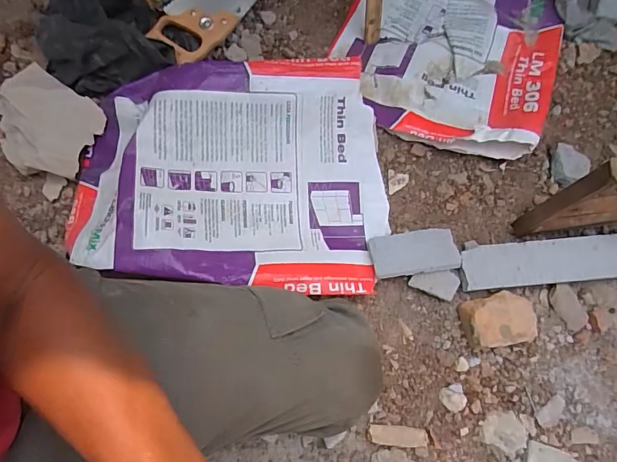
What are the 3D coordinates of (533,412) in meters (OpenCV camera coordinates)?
(0.373, 0.302, 0.721)

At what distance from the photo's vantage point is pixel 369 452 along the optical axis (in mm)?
703

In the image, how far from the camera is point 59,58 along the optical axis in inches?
30.23

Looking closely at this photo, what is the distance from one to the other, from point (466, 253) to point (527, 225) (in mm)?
122

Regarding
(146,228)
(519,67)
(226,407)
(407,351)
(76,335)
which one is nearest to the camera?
(76,335)

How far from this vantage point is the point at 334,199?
0.773 m

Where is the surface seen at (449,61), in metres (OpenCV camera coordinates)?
(0.274, -0.330, 0.845)

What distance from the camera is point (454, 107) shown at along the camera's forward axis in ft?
2.713

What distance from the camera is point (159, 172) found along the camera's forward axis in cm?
71.7

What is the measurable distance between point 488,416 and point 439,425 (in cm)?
8.2

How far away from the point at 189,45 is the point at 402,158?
447 mm

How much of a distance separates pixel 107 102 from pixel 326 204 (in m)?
0.427

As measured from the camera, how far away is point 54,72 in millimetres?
781

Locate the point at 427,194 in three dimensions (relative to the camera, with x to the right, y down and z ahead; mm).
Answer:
(219, -67, 803)

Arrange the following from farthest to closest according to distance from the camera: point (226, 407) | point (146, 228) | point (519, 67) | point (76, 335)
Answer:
point (519, 67) → point (146, 228) → point (226, 407) → point (76, 335)

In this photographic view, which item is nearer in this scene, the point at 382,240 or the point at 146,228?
the point at 146,228

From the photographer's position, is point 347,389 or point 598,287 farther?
point 598,287

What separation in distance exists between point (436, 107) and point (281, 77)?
0.303 m

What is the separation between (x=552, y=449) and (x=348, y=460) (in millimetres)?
332

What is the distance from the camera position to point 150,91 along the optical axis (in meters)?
0.774

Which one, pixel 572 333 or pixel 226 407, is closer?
pixel 226 407

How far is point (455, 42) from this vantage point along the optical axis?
85.2 cm

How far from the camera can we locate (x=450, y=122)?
0.815m
